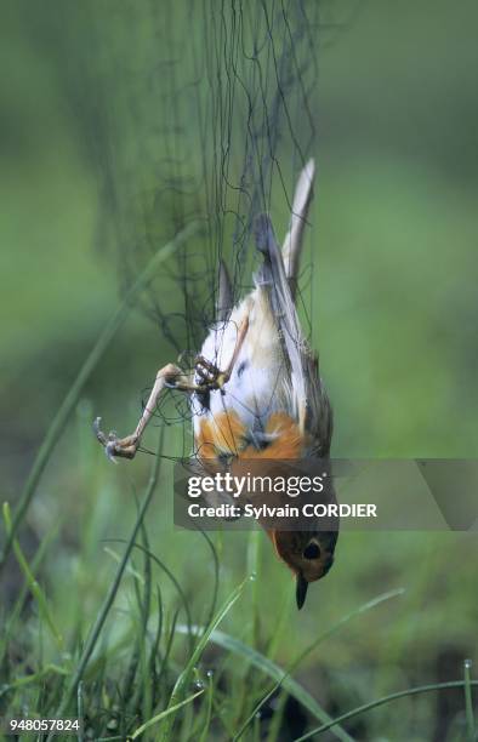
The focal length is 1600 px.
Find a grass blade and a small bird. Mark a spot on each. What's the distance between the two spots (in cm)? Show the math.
Grass blade: at (111, 591), depth: about 47.1 cm
Small bird: at (259, 386), depth: about 48.2 cm
Offset in the image plane: about 7.4 cm
Depth offset = 48.2 - 47.1 = 1.1 cm
Total distance = sqrt(offset in the image plane^2 + depth offset^2) = sqrt(7.4^2 + 1.1^2) = 7.5 cm
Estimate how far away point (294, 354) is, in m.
0.485
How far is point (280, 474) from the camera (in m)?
0.493
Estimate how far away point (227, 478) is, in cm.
49.8
